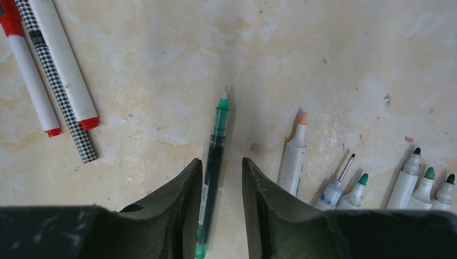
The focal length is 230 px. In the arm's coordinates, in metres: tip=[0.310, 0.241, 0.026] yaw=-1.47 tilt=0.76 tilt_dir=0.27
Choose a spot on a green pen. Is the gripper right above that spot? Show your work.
Green pen: at (217, 136)
Where the gripper would land: (224, 160)
Error right in the image ≈ -0.004 m
Error up in the image ≈ 0.017 m
Image right, in the arm's axes = (cos(yaw), sin(yaw)) = (cos(-1.47), sin(-1.47)) = (0.101, -0.995)
Image up, in the arm's axes = (-sin(yaw), cos(yaw)) = (0.995, 0.101)
Move = error right × image right + error up × image up = -0.004 × (0.101, -0.995) + 0.017 × (0.995, 0.101) = (0.017, 0.006) m
Goal = tip + move = (0.310, 0.241) + (0.017, 0.006) = (0.327, 0.247) m
Distance to move = √(0.017² + 0.006²) = 0.018 m
Lined up (within 0.02 m)? 0.018 < 0.02, so yes
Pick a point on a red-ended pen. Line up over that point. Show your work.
Red-ended pen: at (37, 95)
Where the gripper would land: (224, 160)
Error right in the image ≈ -0.133 m
Error up in the image ≈ 0.043 m
Image right, in the arm's axes = (cos(yaw), sin(yaw)) = (cos(-1.47), sin(-1.47)) = (0.101, -0.995)
Image up, in the arm's axes = (-sin(yaw), cos(yaw)) = (0.995, 0.101)
Move = error right × image right + error up × image up = -0.133 × (0.101, -0.995) + 0.043 × (0.995, 0.101) = (0.029, 0.137) m
Goal = tip + move = (0.310, 0.241) + (0.029, 0.137) = (0.339, 0.378) m
Distance to move = √(0.029² + 0.137²) = 0.140 m
Already lined up (within 0.02 m)? 0.140 ≥ 0.02, so no
